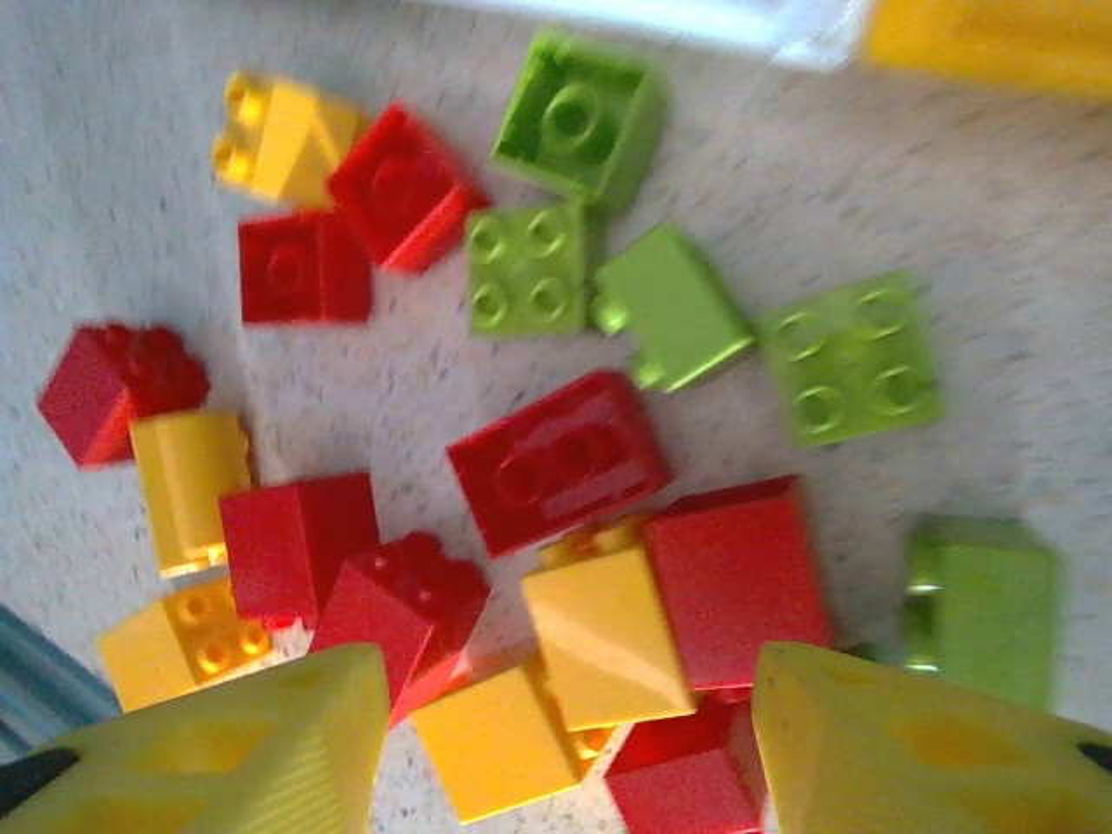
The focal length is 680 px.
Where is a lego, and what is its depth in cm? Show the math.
Position in the image: (556, 456)
Edges: (533, 404), (585, 521)
Size in pixels = sqrt((585 - 533)^2 + (521 - 404)^2) = 128 px
Real size ≈ 3.1 cm
Distance from the camera = focal length * real size / size in pixels = 680 * 3.1 / 128 = 16.5 cm
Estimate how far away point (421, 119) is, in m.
0.200
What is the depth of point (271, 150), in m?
0.190
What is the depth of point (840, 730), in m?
0.067
